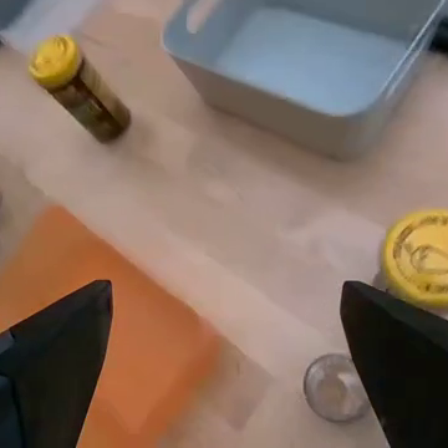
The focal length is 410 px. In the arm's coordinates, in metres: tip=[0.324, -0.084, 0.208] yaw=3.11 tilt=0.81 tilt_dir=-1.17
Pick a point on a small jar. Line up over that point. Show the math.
Small jar: at (334, 386)
Going straight down, the gripper lands at: (325, 346)
Error right in the picture: about 0.009 m
Error up in the picture: about -0.026 m
Picture right, in the arm's axes = (cos(yaw), sin(yaw)) = (cos(3.11), sin(3.11)) = (-1.000, 0.032)
Picture up, in the arm's axes = (-sin(yaw), cos(yaw)) = (-0.032, -1.000)
Move = error right * picture right + error up * picture up = 0.009 * (-1.000, 0.032) + (-0.026) * (-0.032, -1.000) = (-0.008, 0.026) m
New position = tip + move = (0.324, -0.084) + (-0.008, 0.026) = (0.316, -0.058) m
Distance to move = sqrt((-0.008)^2 + 0.026^2) = 0.027 m
Lined up before moving (within 0.02 m)? 0.027 >= 0.02, so no
